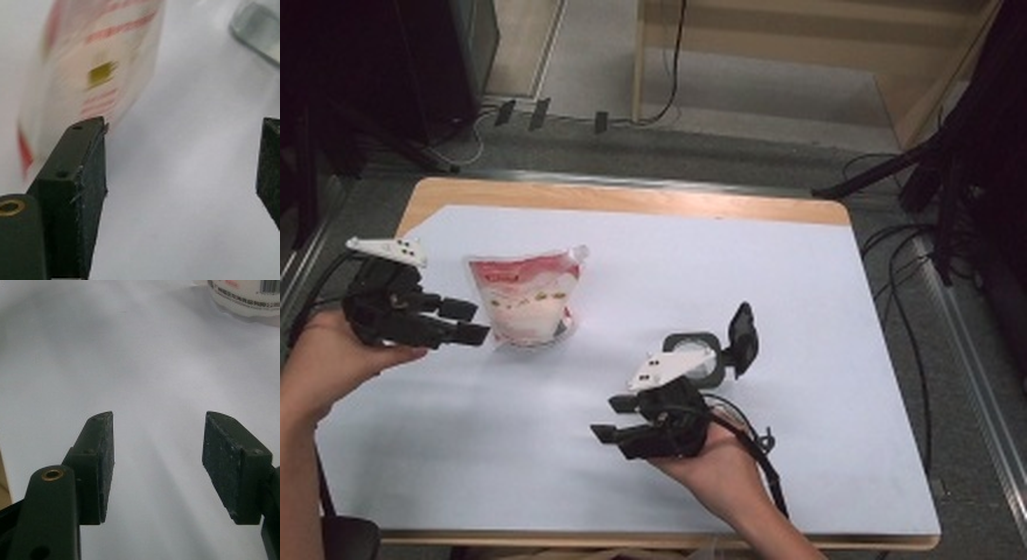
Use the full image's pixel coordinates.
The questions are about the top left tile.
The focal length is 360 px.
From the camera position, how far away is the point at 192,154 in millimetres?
265

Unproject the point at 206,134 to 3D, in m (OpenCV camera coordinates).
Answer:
(0.051, -0.004, 0.276)

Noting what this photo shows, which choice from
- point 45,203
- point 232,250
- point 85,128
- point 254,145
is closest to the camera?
point 45,203

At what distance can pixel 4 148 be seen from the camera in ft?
0.743

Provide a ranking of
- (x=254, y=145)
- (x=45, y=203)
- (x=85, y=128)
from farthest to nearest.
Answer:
(x=254, y=145) > (x=85, y=128) > (x=45, y=203)

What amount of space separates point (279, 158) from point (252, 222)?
18.1 centimetres

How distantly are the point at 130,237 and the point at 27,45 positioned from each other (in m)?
0.155

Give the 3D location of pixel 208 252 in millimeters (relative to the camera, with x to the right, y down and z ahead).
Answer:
(45, 75, 236)

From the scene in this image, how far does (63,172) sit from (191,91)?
0.737 feet

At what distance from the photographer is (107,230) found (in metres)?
0.222

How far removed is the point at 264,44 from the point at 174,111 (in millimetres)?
110

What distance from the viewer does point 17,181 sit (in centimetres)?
22.0

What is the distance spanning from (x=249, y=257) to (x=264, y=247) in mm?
15

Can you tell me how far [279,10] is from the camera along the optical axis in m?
0.289

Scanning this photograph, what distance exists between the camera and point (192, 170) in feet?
0.852

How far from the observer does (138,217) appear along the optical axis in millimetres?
232

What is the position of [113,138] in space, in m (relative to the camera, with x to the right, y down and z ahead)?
(-0.018, -0.001, 0.251)

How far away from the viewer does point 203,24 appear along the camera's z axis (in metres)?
0.327

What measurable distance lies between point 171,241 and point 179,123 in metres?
0.089

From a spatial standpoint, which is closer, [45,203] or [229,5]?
[45,203]

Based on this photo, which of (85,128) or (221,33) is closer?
(85,128)

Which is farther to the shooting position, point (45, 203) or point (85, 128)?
point (85, 128)

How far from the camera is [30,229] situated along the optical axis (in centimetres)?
6.4
